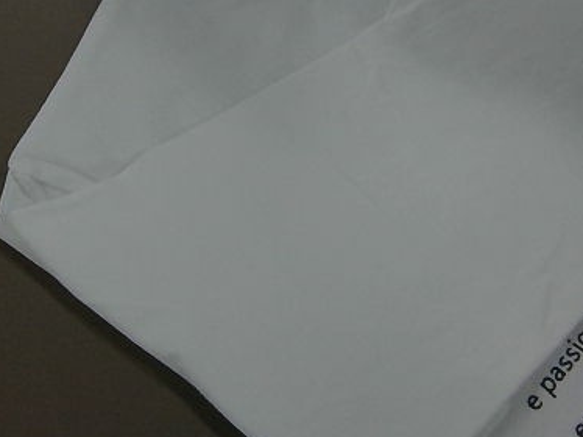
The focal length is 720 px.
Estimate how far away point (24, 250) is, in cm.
39.0
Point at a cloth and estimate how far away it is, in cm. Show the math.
Location: (356, 253)
Edges: (337, 48), (512, 392)
Apparent span = √((512 - 337)² + (392 - 48)²) = 386 px
Real span ≈ 19.9 cm
Depth = focal length · real span / apparent span = 720 · 19.9 / 386 = 37.1 cm
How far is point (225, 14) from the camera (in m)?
0.431
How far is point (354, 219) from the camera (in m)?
0.377
